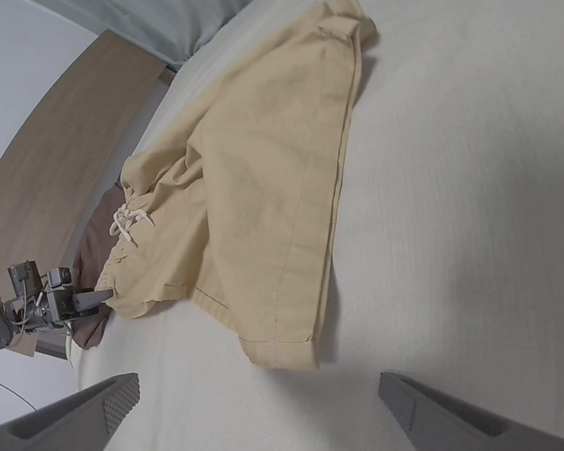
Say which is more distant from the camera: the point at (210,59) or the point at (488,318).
point at (210,59)
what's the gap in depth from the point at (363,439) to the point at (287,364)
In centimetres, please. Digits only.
2.6
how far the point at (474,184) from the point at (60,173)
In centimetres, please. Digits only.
117.5
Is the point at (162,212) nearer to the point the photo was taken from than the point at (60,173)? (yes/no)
Yes
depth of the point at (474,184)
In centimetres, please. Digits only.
9.9
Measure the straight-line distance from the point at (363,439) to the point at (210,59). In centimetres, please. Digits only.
91.0
